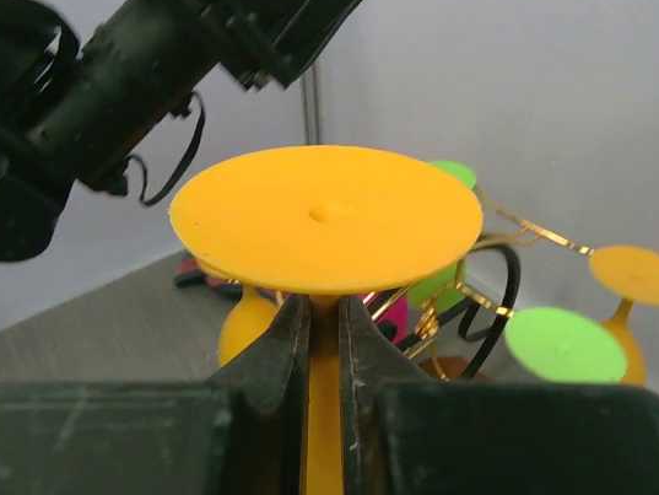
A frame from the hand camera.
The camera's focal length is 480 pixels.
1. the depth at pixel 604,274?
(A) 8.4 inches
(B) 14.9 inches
(B) 14.9 inches
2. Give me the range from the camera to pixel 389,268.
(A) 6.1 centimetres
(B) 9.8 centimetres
(B) 9.8 centimetres
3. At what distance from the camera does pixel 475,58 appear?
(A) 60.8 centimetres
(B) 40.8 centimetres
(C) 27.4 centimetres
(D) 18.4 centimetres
(A) 60.8 centimetres
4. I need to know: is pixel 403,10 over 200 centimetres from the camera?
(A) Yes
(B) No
(B) No
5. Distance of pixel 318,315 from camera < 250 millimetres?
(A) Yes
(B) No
(A) Yes
